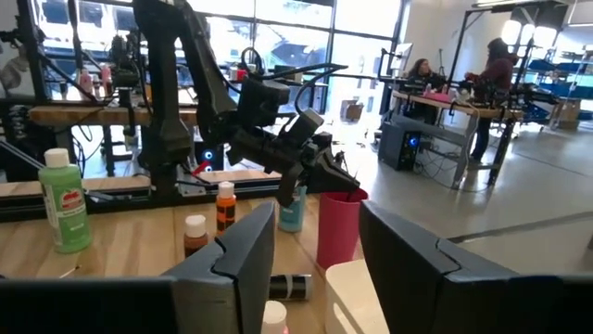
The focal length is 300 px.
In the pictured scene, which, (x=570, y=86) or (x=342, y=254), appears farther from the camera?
(x=570, y=86)

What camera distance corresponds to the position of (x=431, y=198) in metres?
2.890

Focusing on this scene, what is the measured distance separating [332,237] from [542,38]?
588.9cm

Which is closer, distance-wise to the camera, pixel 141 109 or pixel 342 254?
pixel 342 254

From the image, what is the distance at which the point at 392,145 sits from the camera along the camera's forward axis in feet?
11.514

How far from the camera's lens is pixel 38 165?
0.536 metres

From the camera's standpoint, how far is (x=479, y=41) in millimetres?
3544

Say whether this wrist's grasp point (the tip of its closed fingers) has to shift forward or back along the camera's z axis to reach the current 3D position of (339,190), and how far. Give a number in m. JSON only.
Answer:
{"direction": "forward", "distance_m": 0.350}

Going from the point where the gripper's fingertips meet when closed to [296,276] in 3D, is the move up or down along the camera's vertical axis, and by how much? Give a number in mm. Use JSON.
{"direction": "down", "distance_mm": 139}

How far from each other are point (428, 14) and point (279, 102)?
5294 mm

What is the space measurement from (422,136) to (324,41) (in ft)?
7.787

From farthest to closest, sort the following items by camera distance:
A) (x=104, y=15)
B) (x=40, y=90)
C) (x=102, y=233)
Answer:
(x=104, y=15)
(x=40, y=90)
(x=102, y=233)

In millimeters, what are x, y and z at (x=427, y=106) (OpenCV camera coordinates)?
(1572, -680, 3552)

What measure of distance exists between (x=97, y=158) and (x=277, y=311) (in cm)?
285.8

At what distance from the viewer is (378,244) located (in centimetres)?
9.2

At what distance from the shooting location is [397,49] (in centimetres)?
416.6

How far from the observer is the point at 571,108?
16.423 feet

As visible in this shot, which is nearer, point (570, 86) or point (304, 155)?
point (304, 155)

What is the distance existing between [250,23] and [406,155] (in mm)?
2896

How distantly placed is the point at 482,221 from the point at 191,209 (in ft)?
8.653

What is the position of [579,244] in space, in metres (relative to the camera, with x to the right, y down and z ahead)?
(2.166, 0.613, 2.269)

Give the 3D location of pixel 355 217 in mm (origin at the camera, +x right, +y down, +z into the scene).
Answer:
(91, 81, 455)

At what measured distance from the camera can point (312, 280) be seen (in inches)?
16.65

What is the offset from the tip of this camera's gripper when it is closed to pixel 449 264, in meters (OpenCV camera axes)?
(0.022, 0.003, -0.046)

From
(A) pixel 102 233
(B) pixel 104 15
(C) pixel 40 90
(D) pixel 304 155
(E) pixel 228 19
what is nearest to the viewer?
(D) pixel 304 155

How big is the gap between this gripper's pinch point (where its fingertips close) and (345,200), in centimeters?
40.5

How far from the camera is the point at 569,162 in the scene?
4.186m
